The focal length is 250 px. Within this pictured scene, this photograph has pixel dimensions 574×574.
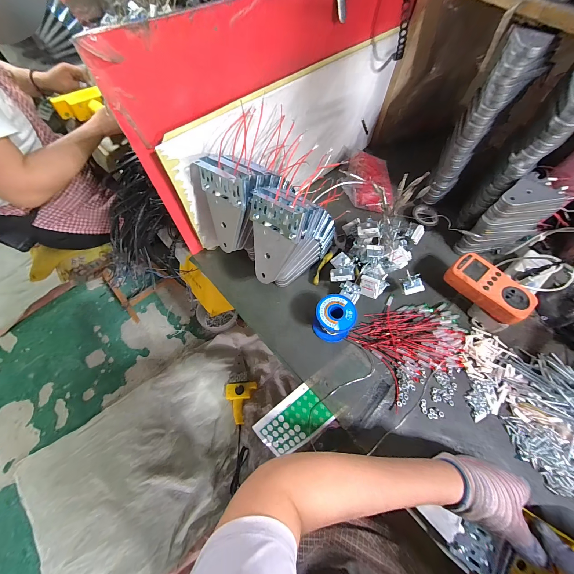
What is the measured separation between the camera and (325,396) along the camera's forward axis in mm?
401

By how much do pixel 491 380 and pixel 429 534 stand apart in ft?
0.785

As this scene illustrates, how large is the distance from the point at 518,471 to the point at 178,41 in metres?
0.700

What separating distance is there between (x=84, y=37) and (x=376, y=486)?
52.6 cm

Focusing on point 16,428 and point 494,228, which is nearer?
point 494,228

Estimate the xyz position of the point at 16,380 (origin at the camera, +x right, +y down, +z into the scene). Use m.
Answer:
(-1.197, 0.411, 1.124)

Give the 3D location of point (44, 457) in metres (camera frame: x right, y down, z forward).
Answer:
(-0.933, 0.655, 0.978)

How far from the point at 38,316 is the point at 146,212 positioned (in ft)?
4.129

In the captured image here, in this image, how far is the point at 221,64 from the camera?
0.317m

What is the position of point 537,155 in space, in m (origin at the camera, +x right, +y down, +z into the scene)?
(0.410, -0.215, 0.417)

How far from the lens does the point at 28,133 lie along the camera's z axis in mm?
586

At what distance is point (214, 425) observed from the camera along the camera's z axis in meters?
1.051

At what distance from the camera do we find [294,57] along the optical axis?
0.372 meters

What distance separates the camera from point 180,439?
1021 mm

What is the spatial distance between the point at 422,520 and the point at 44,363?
5.031 feet

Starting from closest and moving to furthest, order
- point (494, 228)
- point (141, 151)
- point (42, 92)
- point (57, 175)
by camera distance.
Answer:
point (141, 151) < point (494, 228) < point (57, 175) < point (42, 92)

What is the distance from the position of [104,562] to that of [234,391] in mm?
646

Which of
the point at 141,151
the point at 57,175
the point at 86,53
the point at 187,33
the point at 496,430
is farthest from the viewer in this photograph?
the point at 57,175

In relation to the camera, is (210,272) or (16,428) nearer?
(210,272)

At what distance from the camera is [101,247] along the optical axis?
86.6 cm

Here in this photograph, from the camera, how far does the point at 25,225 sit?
0.684 metres

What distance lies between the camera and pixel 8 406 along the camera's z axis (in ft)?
3.508

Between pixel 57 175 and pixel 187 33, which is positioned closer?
pixel 187 33
